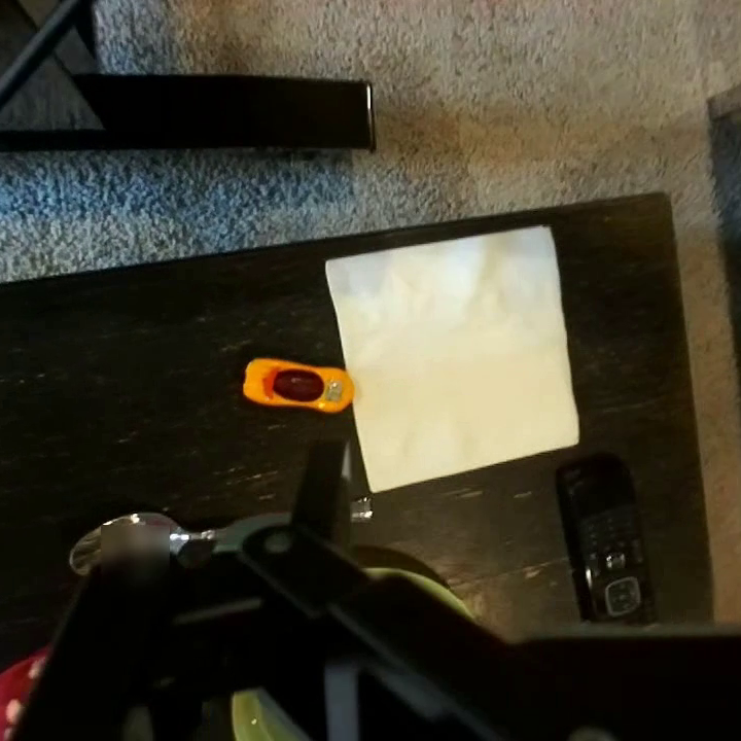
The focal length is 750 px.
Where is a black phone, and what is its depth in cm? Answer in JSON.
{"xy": [608, 540], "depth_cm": 56.2}
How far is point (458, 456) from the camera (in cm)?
54.6
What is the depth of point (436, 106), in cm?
100.9
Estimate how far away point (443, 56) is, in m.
1.012
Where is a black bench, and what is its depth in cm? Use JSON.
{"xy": [58, 391], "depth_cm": 48.2}
